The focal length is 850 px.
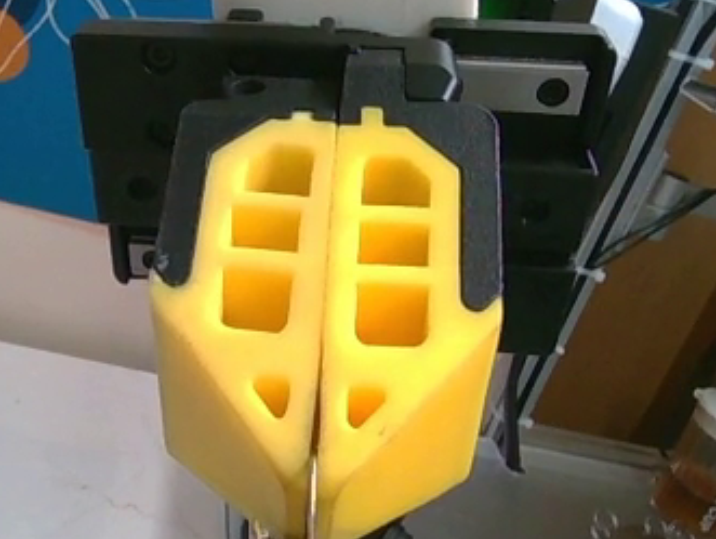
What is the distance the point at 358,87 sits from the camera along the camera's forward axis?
148 mm

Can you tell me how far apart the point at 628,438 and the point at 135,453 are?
2.572 ft

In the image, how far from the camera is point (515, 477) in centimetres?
85.0

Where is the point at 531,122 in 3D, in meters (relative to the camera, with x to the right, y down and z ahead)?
(0.033, -0.029, 0.172)

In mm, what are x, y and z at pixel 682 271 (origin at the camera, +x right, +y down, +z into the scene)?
(405, 4, 1128)

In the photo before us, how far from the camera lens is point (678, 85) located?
0.76 metres

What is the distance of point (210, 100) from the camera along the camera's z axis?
0.485 ft

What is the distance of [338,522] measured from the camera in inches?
4.18

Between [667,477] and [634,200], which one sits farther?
[667,477]

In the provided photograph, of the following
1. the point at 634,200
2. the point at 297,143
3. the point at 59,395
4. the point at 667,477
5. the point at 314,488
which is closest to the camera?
the point at 314,488

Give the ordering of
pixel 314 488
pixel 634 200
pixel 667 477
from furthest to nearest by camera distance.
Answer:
pixel 667 477, pixel 634 200, pixel 314 488

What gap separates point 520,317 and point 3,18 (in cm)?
62.2

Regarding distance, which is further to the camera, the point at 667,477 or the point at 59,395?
the point at 667,477

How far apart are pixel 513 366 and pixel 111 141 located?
2.424ft

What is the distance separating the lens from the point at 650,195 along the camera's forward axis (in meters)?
0.81

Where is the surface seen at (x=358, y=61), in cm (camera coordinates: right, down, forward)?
(0.0, -3.7, 15.3)

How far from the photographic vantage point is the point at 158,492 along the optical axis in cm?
64.5

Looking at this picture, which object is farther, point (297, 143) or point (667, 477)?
point (667, 477)

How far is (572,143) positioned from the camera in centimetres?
17.5

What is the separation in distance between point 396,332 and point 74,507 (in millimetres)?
546

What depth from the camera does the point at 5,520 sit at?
562mm

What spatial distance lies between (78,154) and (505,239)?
619mm

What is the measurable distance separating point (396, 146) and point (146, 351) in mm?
716
